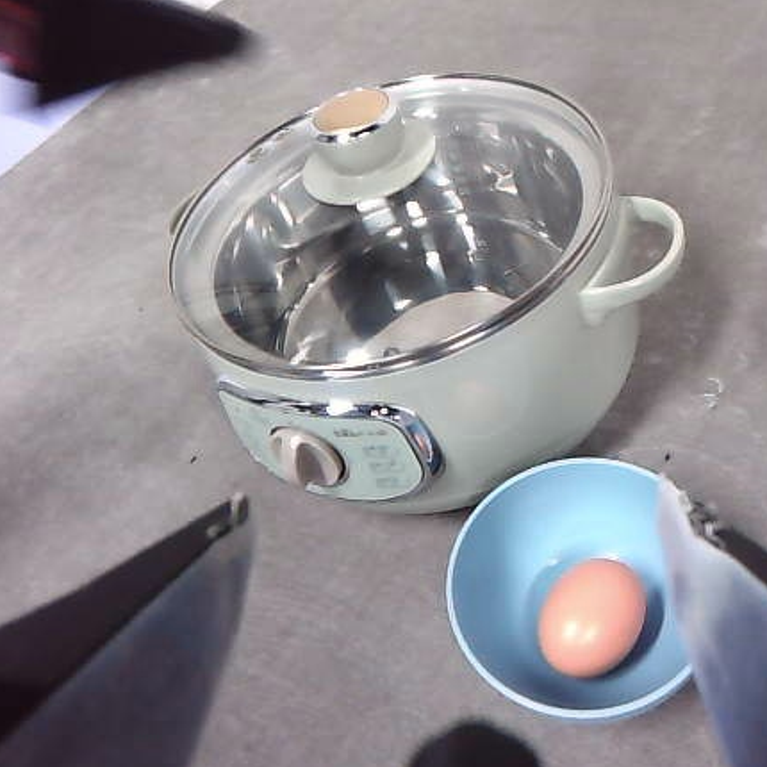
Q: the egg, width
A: 4.2 centimetres.
